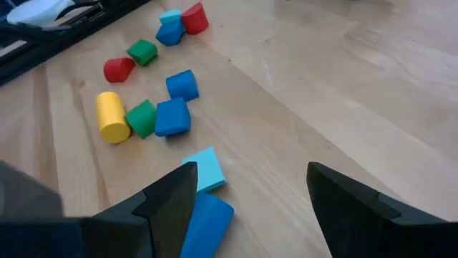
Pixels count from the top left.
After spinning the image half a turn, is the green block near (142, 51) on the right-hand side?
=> yes
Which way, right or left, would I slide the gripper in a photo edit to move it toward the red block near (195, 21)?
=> left
